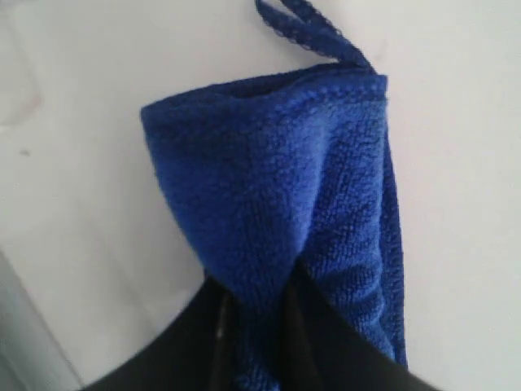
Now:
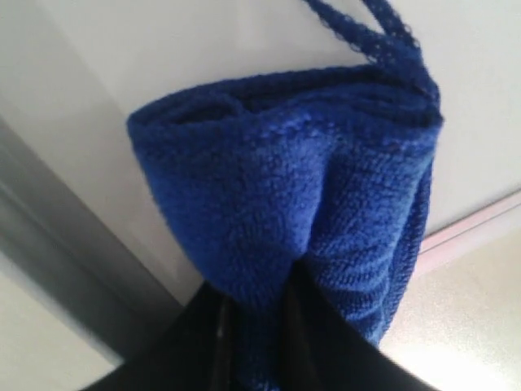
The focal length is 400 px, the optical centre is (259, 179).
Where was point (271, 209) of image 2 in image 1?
moved
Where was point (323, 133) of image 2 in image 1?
moved
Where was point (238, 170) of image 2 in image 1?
moved
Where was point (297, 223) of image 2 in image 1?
moved
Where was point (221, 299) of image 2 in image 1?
on the gripper
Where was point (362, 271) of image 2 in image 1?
moved
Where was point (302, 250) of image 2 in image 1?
moved
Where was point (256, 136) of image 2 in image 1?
moved
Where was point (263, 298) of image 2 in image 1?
moved
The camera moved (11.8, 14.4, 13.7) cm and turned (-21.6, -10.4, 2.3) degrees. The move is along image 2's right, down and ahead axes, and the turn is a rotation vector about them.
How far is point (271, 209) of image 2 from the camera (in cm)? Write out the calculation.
Same point in image 1: it moved, so can't triangulate
Depth ≈ 8.5 cm
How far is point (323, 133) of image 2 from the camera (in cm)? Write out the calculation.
Same point in image 1: it moved, so can't triangulate
Depth ≈ 8.7 cm
